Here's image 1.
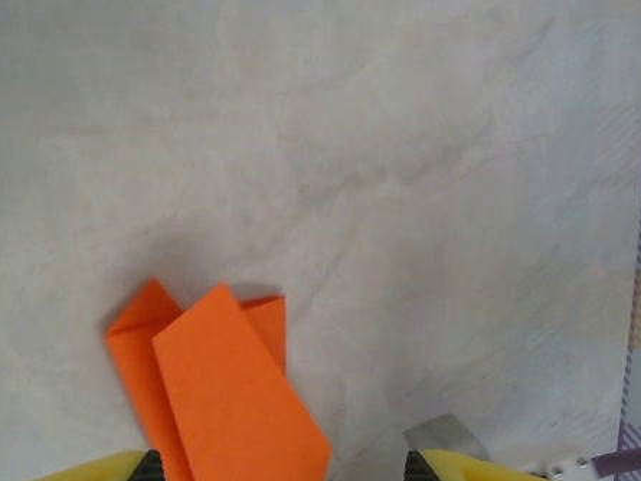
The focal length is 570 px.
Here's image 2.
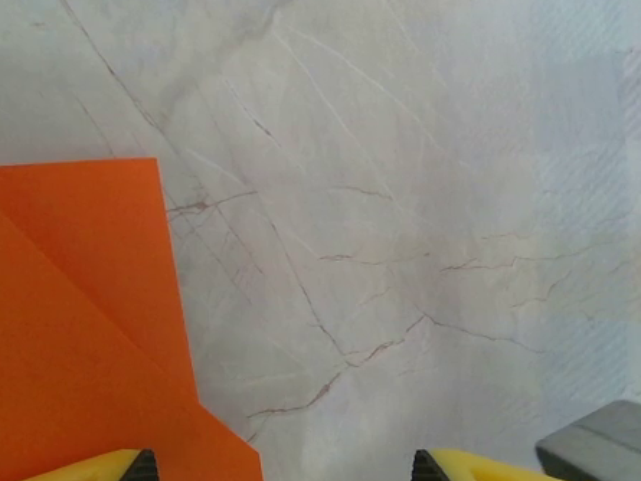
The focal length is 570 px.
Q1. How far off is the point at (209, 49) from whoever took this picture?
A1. 11.0 cm

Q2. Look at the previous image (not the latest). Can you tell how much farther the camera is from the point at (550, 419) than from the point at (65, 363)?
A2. 28.8 cm

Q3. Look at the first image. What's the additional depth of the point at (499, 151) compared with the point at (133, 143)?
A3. 16.8 cm

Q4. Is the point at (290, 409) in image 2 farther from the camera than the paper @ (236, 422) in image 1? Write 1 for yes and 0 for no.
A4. 0

